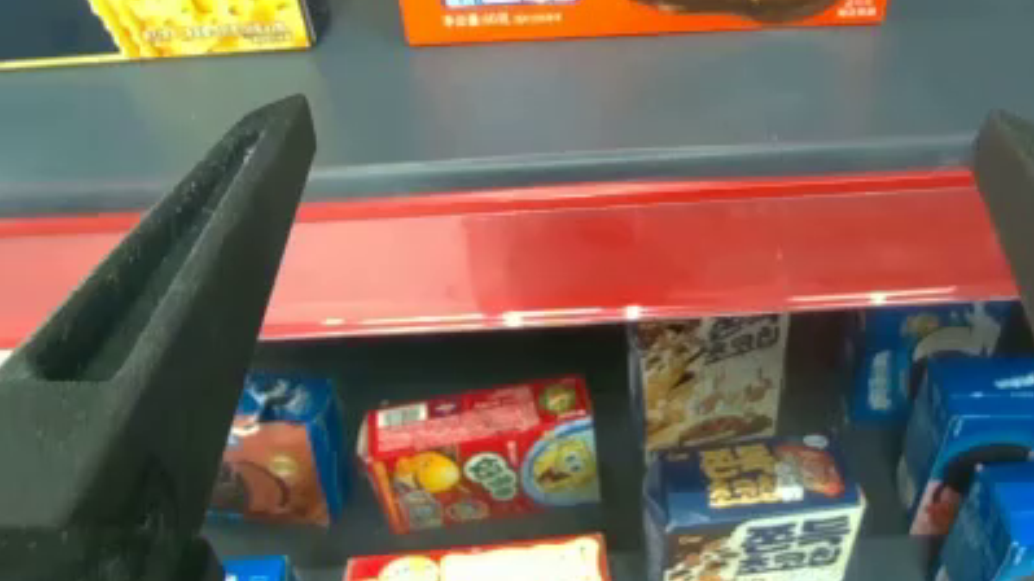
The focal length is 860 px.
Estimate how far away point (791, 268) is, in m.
0.241
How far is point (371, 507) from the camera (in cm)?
54.2
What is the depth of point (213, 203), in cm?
10.3
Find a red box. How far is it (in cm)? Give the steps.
Pixel: (475, 455)
Edge pixels: (366, 474), (591, 437)
Size in pixels = sqrt((591 - 366)**2 + (474 - 437)**2) = 228 px
True size ~ 13.3 cm
Distance = focal length * true size / size in pixels = 860 * 13.3 / 228 = 50.2 cm
